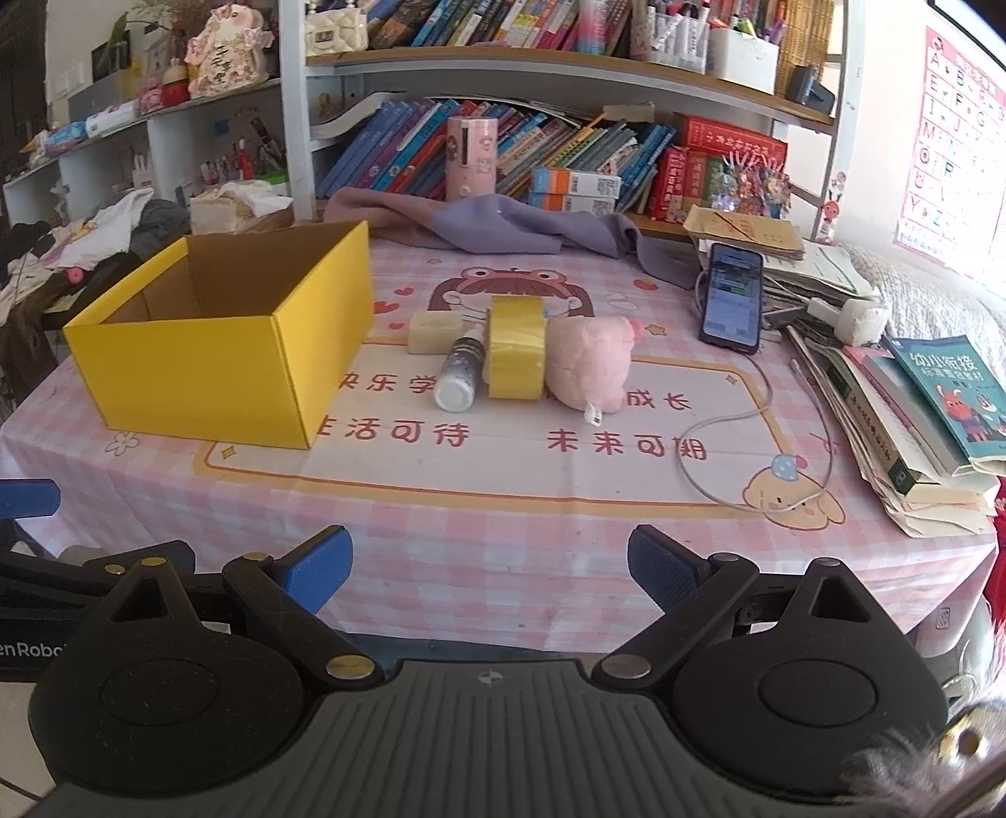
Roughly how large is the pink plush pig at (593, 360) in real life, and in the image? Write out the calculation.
Physical size: about 8.3 cm
Opposite edges: (592, 421), (594, 317)
Size in pixels = sqrt((594 - 592)^2 + (421 - 317)^2) = 104 px
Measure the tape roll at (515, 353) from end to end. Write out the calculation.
Physical size: about 8.5 cm
Opposite edges: (516, 296), (516, 399)
Size in pixels = 399 - 296 = 103 px
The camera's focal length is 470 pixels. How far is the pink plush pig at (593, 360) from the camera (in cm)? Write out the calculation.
Depth = focal length * physical size / size in pixels = 470 * 8.3 / 104 = 37.5 cm
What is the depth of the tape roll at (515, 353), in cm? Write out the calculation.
Depth = focal length * physical size / size in pixels = 470 * 8.5 / 103 = 38.8 cm
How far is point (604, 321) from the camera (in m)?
0.364
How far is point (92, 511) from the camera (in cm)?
37.5
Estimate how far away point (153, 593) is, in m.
0.067
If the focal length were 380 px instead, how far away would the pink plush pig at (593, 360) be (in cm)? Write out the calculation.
Depth = focal length * physical size / size in pixels = 380 * 8.3 / 104 = 30.3 cm
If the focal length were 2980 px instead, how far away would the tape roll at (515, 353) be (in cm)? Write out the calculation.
Depth = focal length * physical size / size in pixels = 2980 * 8.5 / 103 = 245.9 cm
